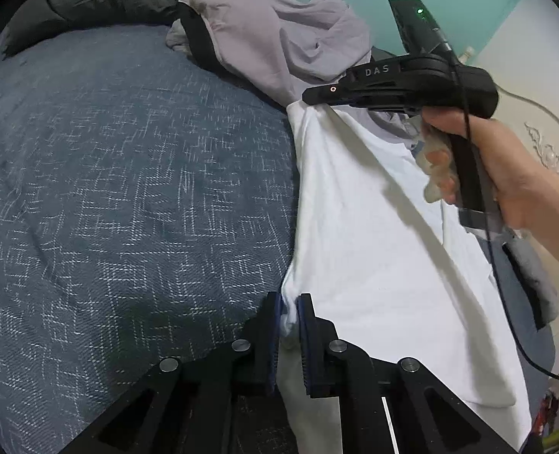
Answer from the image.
- What is the distance between the camera and the spot at (484, 234) in cm? Number only.
= 13.4
- How far is it from the spot at (241, 126) over to the spot at (429, 231) in cm? Number only.
= 22.0
- Identify the one closer to the camera: the spot at (429, 231) or the spot at (322, 250).
= spot at (322, 250)
